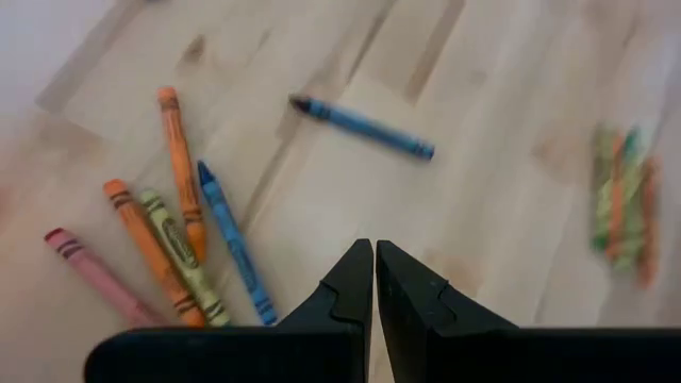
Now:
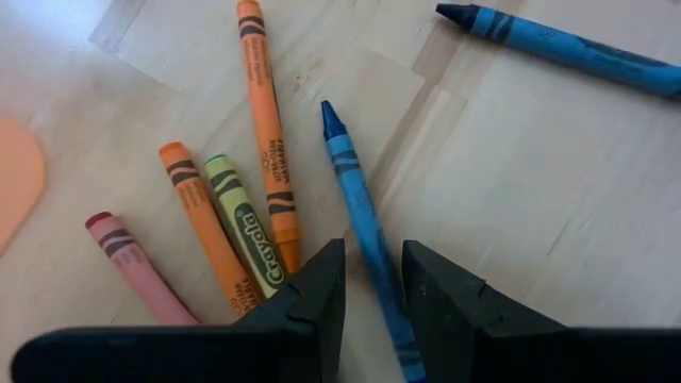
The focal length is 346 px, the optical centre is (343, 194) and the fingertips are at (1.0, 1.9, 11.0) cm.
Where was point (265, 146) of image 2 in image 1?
[181, 181]
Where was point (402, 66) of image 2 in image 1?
[269, 131]
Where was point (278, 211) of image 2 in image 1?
[191, 221]
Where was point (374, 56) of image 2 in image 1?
[252, 124]
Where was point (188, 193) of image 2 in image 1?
[128, 212]
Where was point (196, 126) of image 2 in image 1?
[128, 166]
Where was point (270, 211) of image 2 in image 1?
[186, 222]
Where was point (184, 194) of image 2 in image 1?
[124, 213]
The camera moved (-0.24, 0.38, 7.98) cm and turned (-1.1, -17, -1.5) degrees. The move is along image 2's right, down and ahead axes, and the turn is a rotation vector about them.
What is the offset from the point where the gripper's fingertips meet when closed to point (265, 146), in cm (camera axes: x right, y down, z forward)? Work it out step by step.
Same point in image 1: (181, 181)
Lens distortion: small
Corrected for the turn = (181, 181) rotated by (1.1, 17, 1.5) degrees = (294, 173)
Shift in x = 294 - 265 = 29 px
Pixels from centre = 294 - 343 = -49 px
Depth = (focal length × move right - pixels from centre × move ahead) / shift = (346 × (-0.24) - (-49) × 7.98) / 29 = (-83.04 - (-391.02)) / 29 = 307.98 / 29 = 10.6 cm
Right of the camera = (x - centre x) × depth / focal length = (265 - 343) × 10.6 / 346 = -2.4 cm
Down from the camera = (y - centre y) × depth / focal length = (146 - 194) × 10.6 / 346 = -1.5 cm
From the fingertips = (right, down, depth) - fingertips = (-2.4, -1.5, 10.6) - (1.0, 1.9, 11.0) = (-3.4, -3.4, -0.4) cm
If I closed now, would that point be between the fingertips? no
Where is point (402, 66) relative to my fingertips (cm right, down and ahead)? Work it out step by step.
Same point in image 1: (269, 131)
Lens distortion: small
Corrected for the turn = (269, 131) rotated by (1.1, 17, 1.5) degrees = (374, 125)
Shift in y = 125 - 66 = 59 px
Pixels from centre = 125 - 194 = -69 px
Depth = (focal length × move down - pixels from centre × move ahead) / shift = (346 × 0.38 - (-69) × 7.98) / 59 = (131.48 - (-550.62)) / 59 = 682.1 / 59 = 11.6 cm
Right of the camera = (x - centre x) × depth / focal length = (402 - 343) × 11.6 / 346 = 2.0 cm
Down from the camera = (y - centre y) × depth / focal length = (66 - 194) × 11.6 / 346 = -4.3 cm
From the fingertips = (right, down, depth) - fingertips = (2.0, -4.3, 11.6) - (1.0, 1.9, 11.0) = (1.0, -6.2, 0.6) cm
If I closed now, would that point be between the fingertips? no
